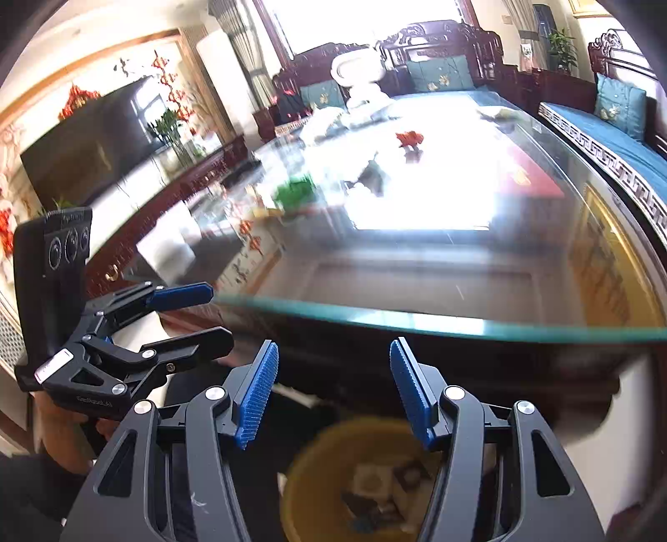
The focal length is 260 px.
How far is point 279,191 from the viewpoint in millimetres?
361

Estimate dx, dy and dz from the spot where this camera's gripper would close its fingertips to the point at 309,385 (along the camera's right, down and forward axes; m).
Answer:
(-0.036, 0.128, 0.248)

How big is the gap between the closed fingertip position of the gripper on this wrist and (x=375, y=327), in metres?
0.06

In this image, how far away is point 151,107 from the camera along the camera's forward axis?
1.52 m

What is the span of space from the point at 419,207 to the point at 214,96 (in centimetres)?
294.7

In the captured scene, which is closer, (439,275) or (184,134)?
(439,275)

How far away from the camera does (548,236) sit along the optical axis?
0.17 metres

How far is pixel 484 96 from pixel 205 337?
1.27 meters

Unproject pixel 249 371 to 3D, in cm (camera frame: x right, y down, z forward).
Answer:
(-3.3, 3.7, 9.5)

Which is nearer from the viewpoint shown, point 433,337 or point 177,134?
point 433,337

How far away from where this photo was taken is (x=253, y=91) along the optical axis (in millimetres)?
2074

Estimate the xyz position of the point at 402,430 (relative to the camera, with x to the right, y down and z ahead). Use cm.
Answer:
(10.5, 22.4, 32.5)

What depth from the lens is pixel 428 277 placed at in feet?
0.64

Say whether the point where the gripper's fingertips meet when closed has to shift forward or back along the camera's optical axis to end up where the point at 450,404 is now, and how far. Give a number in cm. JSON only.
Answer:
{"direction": "back", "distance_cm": 6.0}

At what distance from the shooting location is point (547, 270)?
15.4 cm

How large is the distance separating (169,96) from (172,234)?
2478mm

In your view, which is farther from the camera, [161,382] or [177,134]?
[177,134]

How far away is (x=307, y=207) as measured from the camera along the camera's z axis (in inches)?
13.85

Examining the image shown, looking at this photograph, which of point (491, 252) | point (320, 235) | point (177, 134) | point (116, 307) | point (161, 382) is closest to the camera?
point (161, 382)

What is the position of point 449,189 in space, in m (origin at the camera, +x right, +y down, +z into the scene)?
(0.144, -0.111, 0.276)

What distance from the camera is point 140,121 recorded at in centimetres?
146.9

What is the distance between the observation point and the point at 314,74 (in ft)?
6.11

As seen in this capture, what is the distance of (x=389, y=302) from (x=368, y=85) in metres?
1.23

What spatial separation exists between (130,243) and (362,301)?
161.7cm

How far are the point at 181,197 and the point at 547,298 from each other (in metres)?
1.91

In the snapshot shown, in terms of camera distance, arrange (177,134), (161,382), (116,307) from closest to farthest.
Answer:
(161,382)
(116,307)
(177,134)

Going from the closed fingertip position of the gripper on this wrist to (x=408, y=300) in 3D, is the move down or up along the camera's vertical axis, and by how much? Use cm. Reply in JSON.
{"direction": "up", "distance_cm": 2.1}
